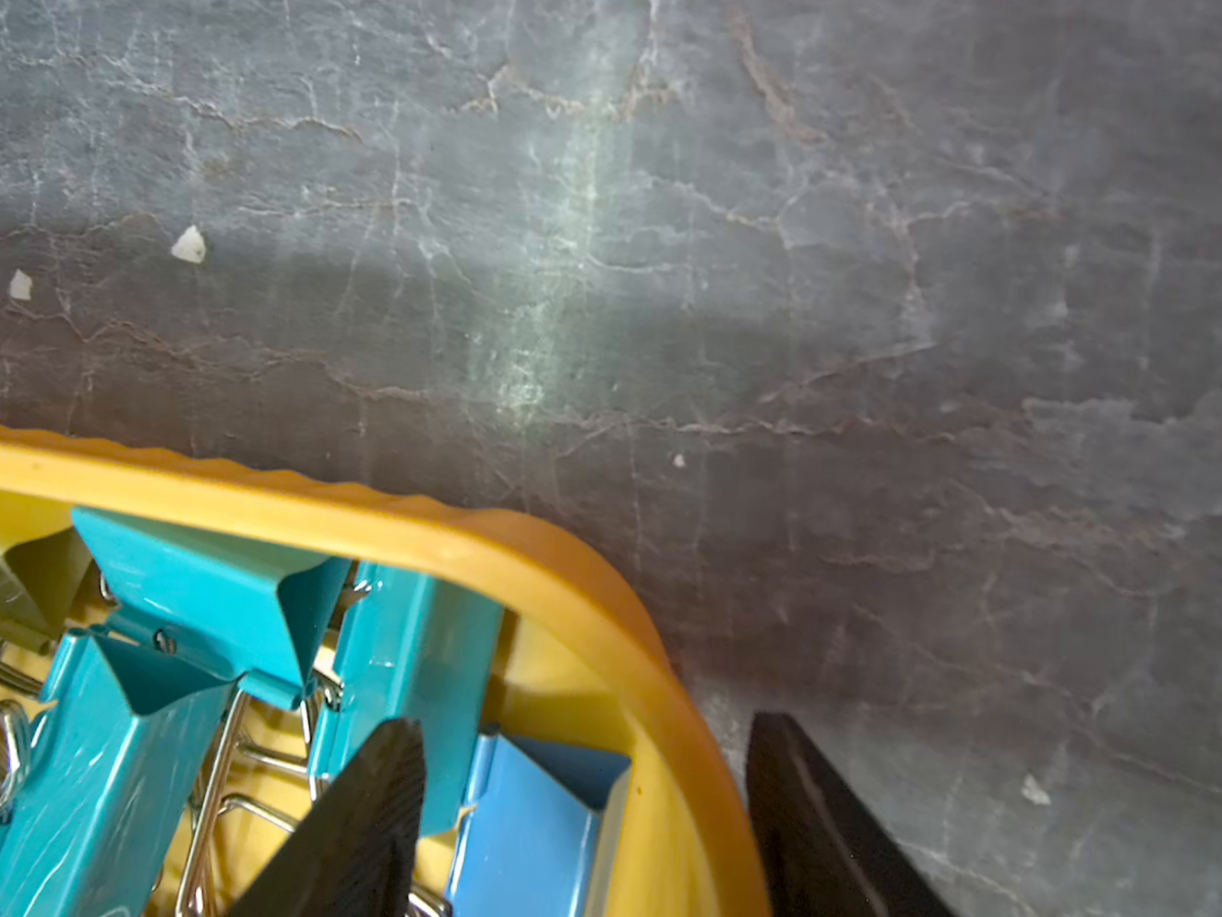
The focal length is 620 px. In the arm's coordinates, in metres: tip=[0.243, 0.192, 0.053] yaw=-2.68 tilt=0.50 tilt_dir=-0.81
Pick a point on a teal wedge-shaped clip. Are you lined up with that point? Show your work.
Teal wedge-shaped clip: pixel (67, 864)
Spot straight below the gripper: (613, 646)
Error right in the picture ≈ -0.101 m
Error up in the picture ≈ -0.032 m
Picture right, in the arm's axes = (cos(yaw), sin(yaw)) = (cos(-2.68), sin(-2.68)) = (-0.895, -0.445)
Picture up, in the arm's axes = (-sin(yaw), cos(yaw)) = (0.445, -0.895)
Move = error right · picture right + error up · picture up = -0.101 · (-0.895, -0.445) + (-0.032) · (0.445, -0.895) = (0.076, 0.074) m
New position = tip + move = (0.243, 0.192) + (0.076, 0.074) = (0.319, 0.266) m
Distance to move = √(0.076² + 0.074²) = 0.106 m
Lined up (within 0.02 m)? 0.106 ≥ 0.02, so no
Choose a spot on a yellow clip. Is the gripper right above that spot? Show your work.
Yellow clip: pixel (6, 537)
Spot straight below the gripper: (613, 646)
Error right in the picture ≈ -0.126 m
Error up in the picture ≈ 0.025 m
Picture right, in the arm's axes = (cos(yaw), sin(yaw)) = (cos(-2.68), sin(-2.68)) = (-0.895, -0.445)
Picture up, in the arm's axes = (-sin(yaw), cos(yaw)) = (0.445, -0.895)
Move = error right · picture right + error up · picture up = -0.126 · (-0.895, -0.445) + 0.025 · (0.445, -0.895) = (0.124, 0.034) m
New position = tip + move = (0.243, 0.192) + (0.124, 0.034) = (0.367, 0.226) m
Distance to move = √(0.124² + 0.034²) = 0.129 m
Lined up (within 0.02 m)? 0.129 ≥ 0.02, so no
